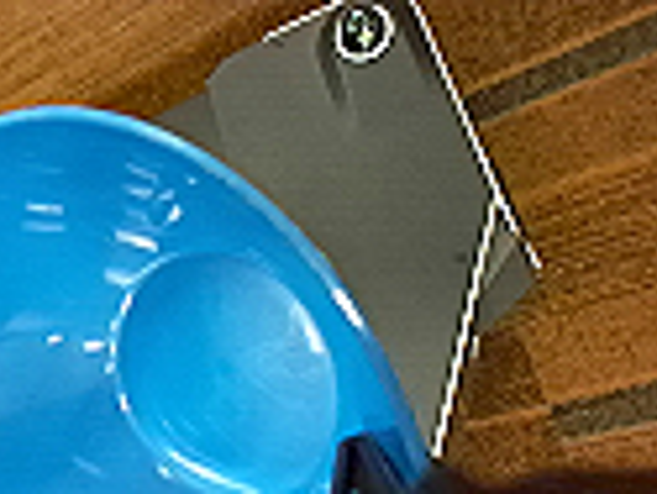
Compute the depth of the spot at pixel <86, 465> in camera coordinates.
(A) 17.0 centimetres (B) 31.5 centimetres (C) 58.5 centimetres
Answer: (A) 17.0 centimetres
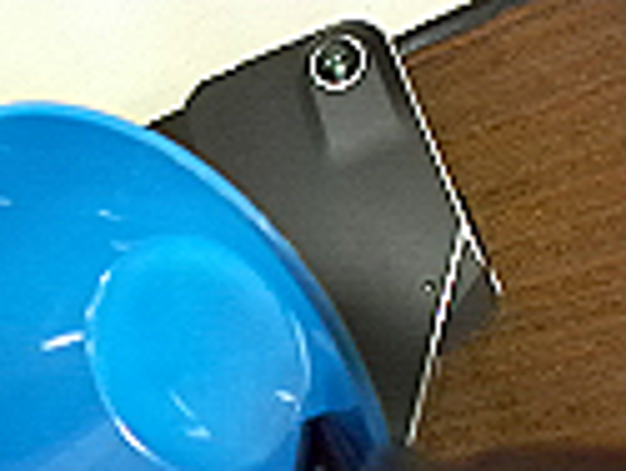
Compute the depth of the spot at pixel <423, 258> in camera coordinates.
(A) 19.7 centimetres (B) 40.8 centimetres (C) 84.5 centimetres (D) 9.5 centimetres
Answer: (B) 40.8 centimetres
